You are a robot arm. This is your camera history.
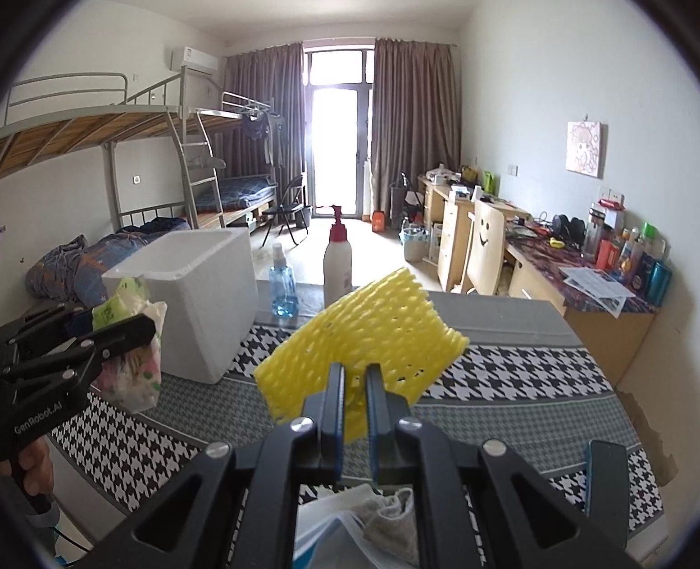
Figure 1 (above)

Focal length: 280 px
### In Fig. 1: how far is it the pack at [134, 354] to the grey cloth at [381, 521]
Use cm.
18.7cm

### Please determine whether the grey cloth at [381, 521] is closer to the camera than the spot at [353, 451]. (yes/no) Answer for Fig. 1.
Yes

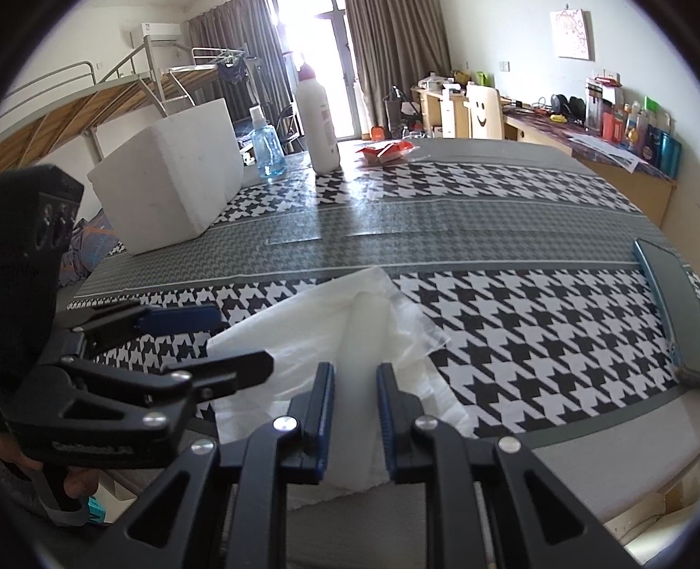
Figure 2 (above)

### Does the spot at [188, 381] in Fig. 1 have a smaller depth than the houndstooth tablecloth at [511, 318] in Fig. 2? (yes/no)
No

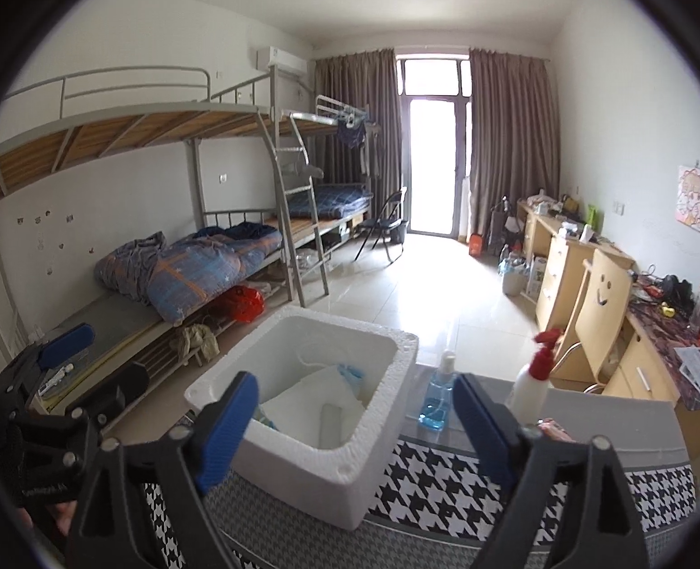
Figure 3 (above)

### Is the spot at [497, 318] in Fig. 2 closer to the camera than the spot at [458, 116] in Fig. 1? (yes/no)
Yes

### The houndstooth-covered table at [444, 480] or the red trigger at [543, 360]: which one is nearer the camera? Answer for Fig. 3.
The red trigger

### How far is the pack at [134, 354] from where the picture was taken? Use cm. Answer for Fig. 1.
12.3cm

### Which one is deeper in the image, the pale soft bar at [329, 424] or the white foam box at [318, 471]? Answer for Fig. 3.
The pale soft bar

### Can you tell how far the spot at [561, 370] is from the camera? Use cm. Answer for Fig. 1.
33.1cm

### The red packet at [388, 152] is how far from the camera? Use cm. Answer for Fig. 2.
35.3cm

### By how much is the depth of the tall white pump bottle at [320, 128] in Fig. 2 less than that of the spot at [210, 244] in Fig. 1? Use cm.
5.9cm

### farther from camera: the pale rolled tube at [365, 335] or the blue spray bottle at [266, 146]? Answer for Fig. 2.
The blue spray bottle

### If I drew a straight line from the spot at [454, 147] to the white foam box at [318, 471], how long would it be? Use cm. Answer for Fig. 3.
381.3cm

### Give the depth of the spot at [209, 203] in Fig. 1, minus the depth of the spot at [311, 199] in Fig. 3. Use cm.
73.5cm

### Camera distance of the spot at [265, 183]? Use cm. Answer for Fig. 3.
305.3cm

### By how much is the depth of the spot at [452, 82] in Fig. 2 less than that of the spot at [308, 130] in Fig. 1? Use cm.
132.1cm

